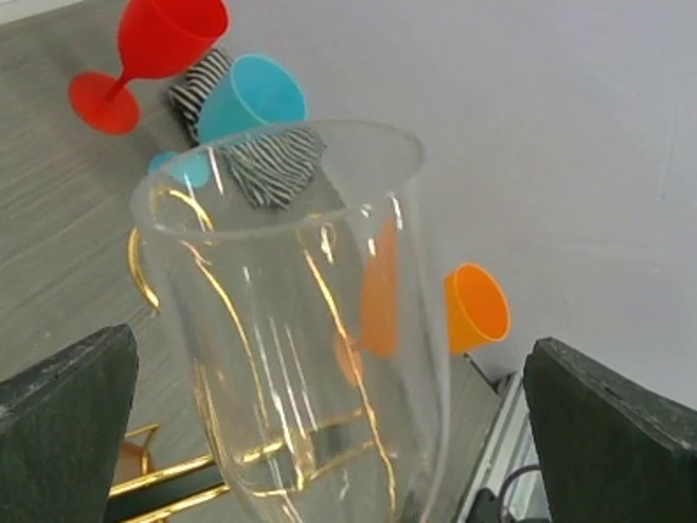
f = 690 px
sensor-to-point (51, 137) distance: 641 millimeters.
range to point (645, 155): 762 millimeters.
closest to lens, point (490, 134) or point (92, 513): Point (92, 513).
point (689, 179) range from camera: 755 millimeters.
